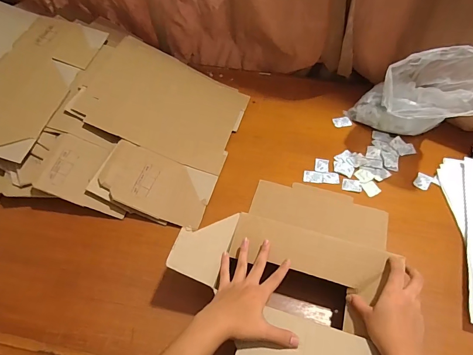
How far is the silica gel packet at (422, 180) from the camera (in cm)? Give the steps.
Endpoints: (415, 178), (429, 186)
Actual size: about 3.5 cm
Size in the image = sqrt((429 - 415)^2 + (186 - 178)^2) = 16 px
Focal length: about 330 px
Depth = focal length * actual size / size in the image = 330 * 3.5 / 16 = 72.2 cm
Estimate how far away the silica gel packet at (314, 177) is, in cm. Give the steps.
Endpoints: (303, 176), (322, 178)
Actual size: about 4.3 cm
Size in the image = sqrt((322 - 303)^2 + (178 - 176)^2) = 19 px
Depth = focal length * actual size / size in the image = 330 * 4.3 / 19 = 74.7 cm
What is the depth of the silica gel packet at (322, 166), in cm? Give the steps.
Endpoints: (314, 165), (328, 165)
Actual size: about 3.1 cm
Size in the image = 328 - 314 = 14 px
Depth = focal length * actual size / size in the image = 330 * 3.1 / 14 = 73.1 cm
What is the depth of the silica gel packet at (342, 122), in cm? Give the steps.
Endpoints: (333, 124), (351, 120)
Actual size: about 4.5 cm
Size in the image = sqrt((351 - 333)^2 + (124 - 120)^2) = 18 px
Depth = focal length * actual size / size in the image = 330 * 4.5 / 18 = 82.5 cm
